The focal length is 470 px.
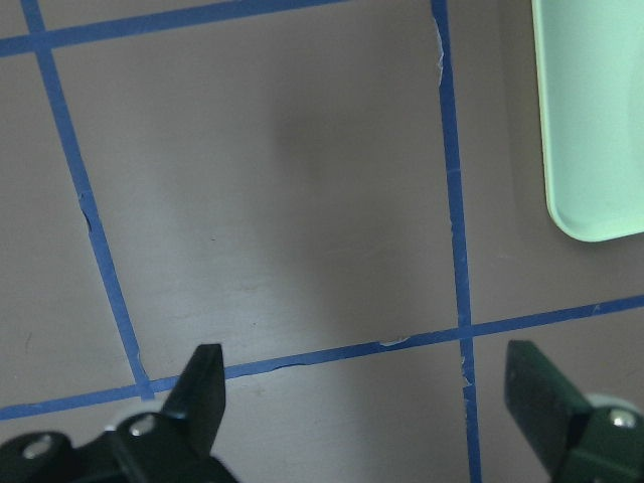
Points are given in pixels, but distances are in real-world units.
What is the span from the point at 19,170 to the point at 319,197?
0.629ft

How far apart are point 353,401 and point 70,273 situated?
0.728 ft

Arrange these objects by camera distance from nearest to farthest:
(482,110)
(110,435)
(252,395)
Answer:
1. (110,435)
2. (482,110)
3. (252,395)

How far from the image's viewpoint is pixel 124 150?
0.299 metres

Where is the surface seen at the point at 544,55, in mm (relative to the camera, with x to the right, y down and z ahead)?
(137, -118, 300)

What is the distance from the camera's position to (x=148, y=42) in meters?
0.284

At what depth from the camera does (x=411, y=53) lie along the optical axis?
11.62 inches

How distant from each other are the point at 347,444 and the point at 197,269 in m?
0.180

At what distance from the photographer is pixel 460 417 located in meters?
0.369

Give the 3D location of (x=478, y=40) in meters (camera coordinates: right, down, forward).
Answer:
(0.093, -0.125, 0.296)

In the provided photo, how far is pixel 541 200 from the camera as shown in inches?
12.85

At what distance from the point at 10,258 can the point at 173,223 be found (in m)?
0.111

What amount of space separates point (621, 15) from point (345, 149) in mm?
194

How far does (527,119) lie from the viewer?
12.24 inches

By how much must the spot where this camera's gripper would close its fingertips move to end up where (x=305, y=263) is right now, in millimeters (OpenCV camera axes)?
(-29, -22, 168)

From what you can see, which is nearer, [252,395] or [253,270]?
[253,270]

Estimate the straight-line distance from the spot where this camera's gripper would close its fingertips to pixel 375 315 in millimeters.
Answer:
184

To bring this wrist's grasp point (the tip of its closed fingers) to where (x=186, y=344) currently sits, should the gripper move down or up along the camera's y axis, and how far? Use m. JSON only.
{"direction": "down", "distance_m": 0.037}

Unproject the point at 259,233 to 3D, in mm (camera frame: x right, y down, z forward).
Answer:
(-48, -4, 320)

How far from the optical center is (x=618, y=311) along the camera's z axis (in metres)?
0.354

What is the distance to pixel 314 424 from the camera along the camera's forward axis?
0.361m

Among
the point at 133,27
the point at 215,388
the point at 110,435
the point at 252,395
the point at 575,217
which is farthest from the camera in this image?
the point at 252,395

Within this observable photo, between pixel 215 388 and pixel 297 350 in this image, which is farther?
pixel 297 350

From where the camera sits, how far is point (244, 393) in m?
0.351

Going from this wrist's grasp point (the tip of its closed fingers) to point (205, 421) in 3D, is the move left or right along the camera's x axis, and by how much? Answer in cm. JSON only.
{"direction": "left", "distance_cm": 4.4}

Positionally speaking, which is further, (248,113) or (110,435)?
(248,113)

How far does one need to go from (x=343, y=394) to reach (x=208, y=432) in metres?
0.243
